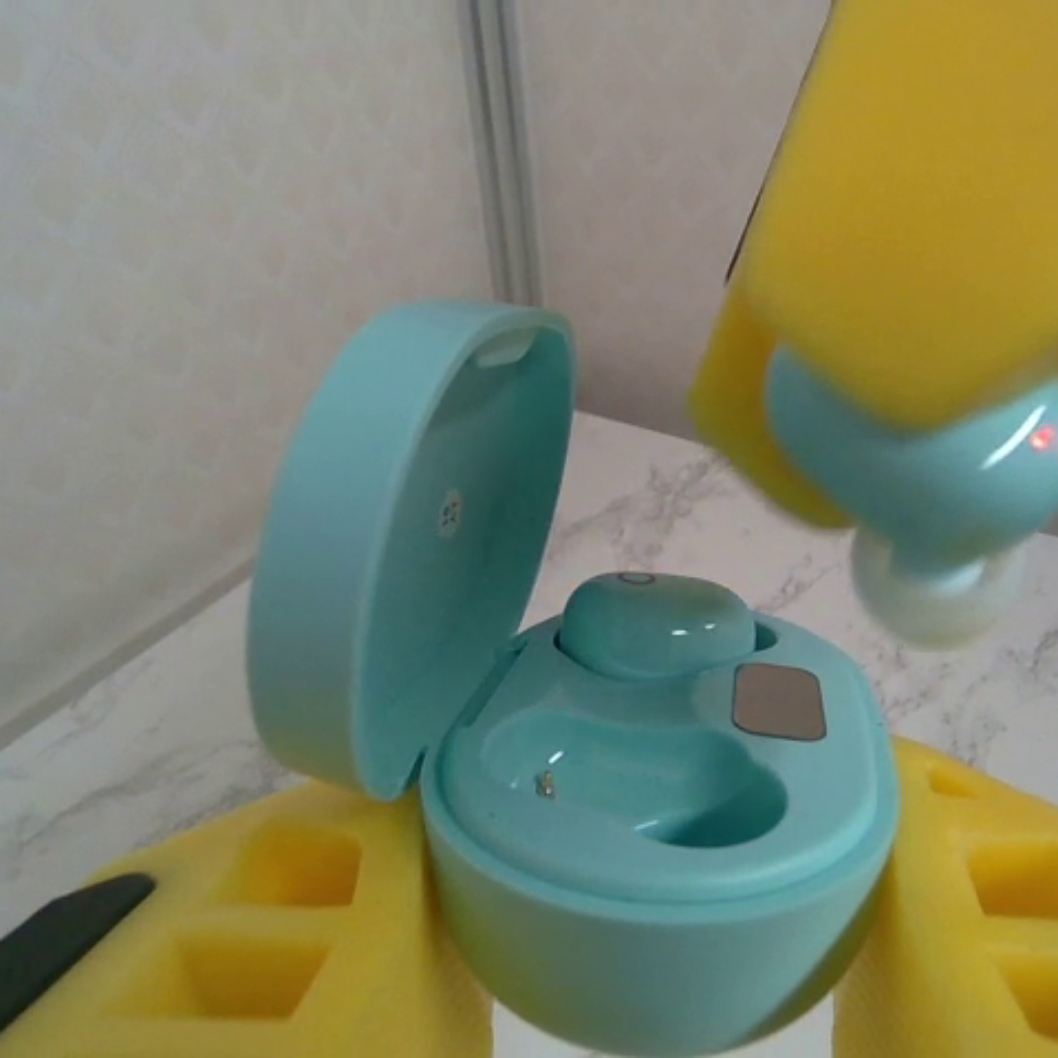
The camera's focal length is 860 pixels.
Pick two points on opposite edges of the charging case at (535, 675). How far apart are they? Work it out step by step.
Actual span ≈ 5.7 cm
Opposite edges: (309, 408), (813, 1004)
Span in pixels = √((813 − 309)² + (1004 − 408)²) = 781 px
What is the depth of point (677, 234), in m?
0.739
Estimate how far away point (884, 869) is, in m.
0.064
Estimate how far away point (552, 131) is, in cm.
74.6
